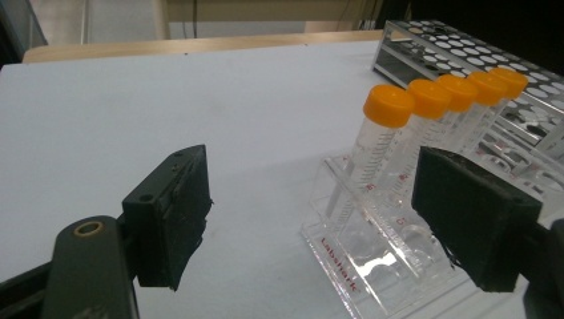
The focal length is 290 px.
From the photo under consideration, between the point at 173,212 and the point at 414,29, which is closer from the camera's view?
the point at 173,212

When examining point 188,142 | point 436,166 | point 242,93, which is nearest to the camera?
point 436,166

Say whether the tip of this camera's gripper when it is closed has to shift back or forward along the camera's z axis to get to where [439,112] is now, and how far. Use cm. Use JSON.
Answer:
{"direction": "forward", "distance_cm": 2.7}

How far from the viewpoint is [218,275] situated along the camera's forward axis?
0.595 feet

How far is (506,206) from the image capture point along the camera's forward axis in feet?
0.21

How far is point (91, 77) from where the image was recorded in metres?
0.33

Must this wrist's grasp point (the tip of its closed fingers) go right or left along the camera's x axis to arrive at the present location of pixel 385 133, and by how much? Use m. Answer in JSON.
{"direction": "right", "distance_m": 0.038}

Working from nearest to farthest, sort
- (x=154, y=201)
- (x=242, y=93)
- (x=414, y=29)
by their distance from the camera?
1. (x=154, y=201)
2. (x=242, y=93)
3. (x=414, y=29)

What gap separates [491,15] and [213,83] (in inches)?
50.12

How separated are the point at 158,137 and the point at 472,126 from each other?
0.25m

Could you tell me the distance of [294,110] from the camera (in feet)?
1.10

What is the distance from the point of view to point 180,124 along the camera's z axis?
28.8 centimetres

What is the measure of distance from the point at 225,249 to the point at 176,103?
18.8cm

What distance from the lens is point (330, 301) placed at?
7.04 inches

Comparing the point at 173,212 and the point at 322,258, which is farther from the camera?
the point at 322,258

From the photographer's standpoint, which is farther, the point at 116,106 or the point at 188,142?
the point at 116,106

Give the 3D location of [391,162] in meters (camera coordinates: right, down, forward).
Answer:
(0.061, 0.002, 0.161)

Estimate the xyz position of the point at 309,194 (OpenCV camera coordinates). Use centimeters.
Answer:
(2.3, 2.9, 24.1)

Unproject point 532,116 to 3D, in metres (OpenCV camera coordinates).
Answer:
(0.242, -0.042, 0.276)

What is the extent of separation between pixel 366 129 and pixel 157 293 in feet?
0.49

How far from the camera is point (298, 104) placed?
13.60 inches

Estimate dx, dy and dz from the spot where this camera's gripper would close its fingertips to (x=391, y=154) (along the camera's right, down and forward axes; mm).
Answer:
(51, -5, 49)

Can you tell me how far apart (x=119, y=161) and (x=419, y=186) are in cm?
23.2

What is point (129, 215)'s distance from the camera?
0.06 m

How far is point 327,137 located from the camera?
0.997ft

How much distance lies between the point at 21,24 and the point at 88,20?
1.11 meters

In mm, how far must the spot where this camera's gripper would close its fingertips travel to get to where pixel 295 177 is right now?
143
